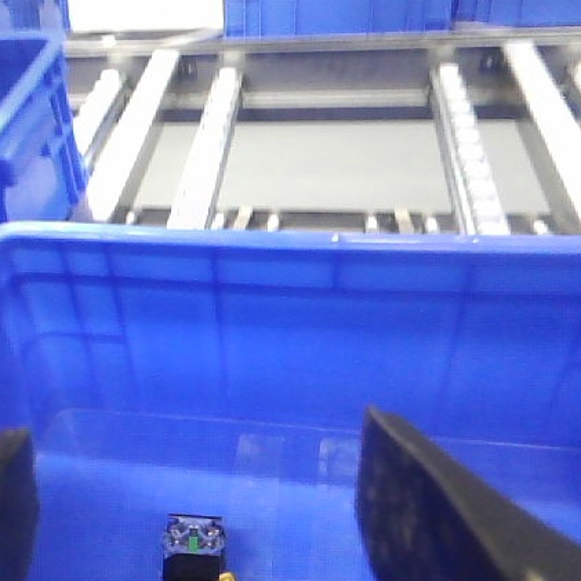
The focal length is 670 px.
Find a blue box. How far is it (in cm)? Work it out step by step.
Position in the image: (271, 3)
Edges: (225, 3), (451, 3)
Size in the image = 451 - 225 = 226 px
Physical size: about 38.8 cm
Depth = focal length * physical size / size in the image = 670 * 38.8 / 226 = 115.0 cm
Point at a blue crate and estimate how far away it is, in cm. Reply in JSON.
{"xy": [196, 373], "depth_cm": 44.8}
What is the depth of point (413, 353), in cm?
40.2
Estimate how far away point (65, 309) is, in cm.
43.2
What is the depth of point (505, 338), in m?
0.383
